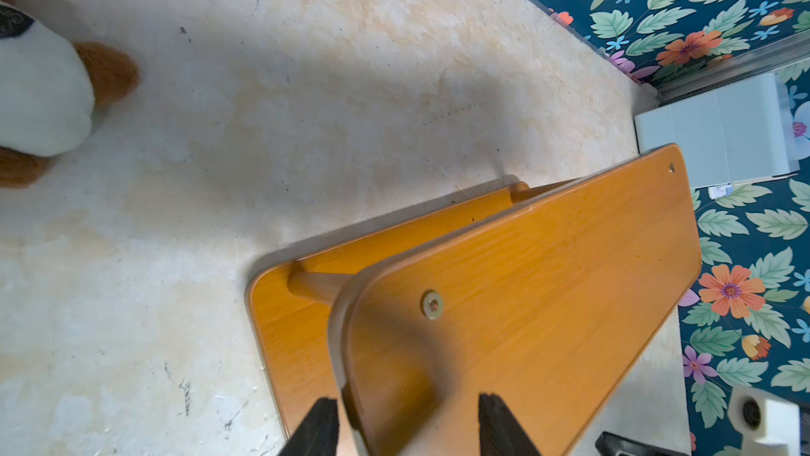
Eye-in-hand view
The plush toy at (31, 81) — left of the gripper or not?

yep

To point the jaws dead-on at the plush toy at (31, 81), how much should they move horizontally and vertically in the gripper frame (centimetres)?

16 cm to the left and 8 cm up

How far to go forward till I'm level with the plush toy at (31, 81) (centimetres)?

8 cm

